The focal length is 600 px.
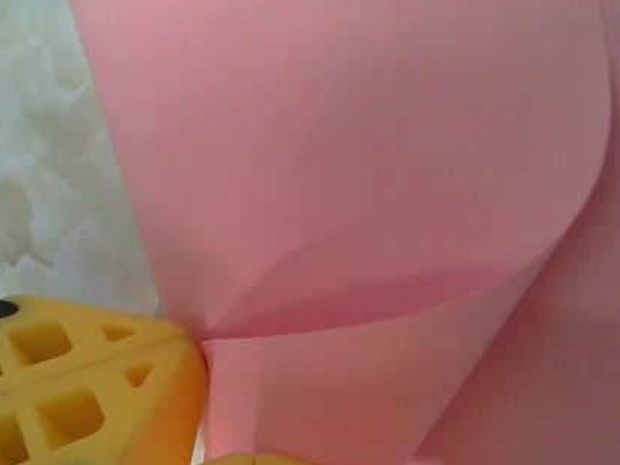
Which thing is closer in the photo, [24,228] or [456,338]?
[456,338]

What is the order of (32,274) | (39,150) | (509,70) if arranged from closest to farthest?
(509,70), (39,150), (32,274)

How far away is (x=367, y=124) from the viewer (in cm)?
8.6

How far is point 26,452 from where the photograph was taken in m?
0.09

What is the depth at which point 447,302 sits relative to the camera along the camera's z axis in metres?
0.09

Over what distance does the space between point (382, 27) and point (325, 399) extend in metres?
0.06

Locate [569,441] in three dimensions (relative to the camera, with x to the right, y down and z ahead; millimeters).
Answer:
(34, 28, 80)

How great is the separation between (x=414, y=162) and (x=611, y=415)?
0.04m

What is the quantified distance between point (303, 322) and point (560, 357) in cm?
4.2

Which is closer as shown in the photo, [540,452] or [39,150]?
[540,452]

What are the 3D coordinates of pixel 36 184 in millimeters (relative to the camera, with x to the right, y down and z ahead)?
(-73, -13, 152)

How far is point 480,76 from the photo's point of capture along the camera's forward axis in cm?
7.5

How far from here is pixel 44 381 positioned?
97 millimetres

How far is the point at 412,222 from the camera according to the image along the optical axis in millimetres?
86

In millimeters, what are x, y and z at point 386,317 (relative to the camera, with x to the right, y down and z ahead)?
(12, 13, 92)

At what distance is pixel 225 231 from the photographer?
0.360 feet

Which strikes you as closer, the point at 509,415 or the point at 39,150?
the point at 509,415

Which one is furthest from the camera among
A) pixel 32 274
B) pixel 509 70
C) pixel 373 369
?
pixel 32 274

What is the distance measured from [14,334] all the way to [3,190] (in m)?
0.08

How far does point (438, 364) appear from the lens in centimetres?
8.8

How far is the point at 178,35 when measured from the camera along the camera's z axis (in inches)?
4.10

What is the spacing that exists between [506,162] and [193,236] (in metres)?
0.06

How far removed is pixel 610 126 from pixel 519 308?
2.5cm
